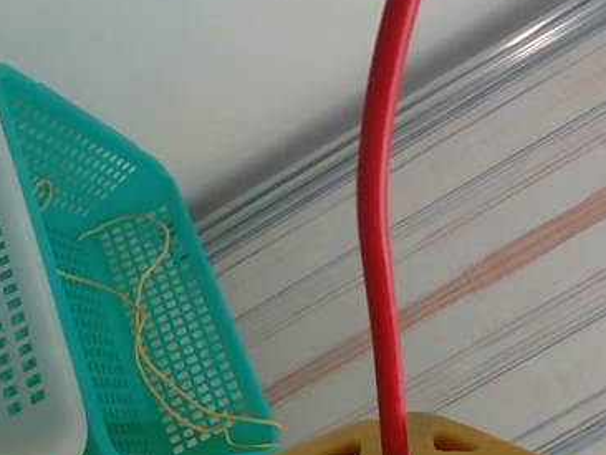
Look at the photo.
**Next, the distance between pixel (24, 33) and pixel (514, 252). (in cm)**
60.3 centimetres

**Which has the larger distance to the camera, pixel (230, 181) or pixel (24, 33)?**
Pixel (230, 181)

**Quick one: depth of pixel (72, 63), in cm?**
71.3 centimetres

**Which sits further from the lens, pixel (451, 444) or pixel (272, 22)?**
Pixel (272, 22)

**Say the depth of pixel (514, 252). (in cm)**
80.7 centimetres

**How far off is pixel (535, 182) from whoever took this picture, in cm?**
82.1 centimetres

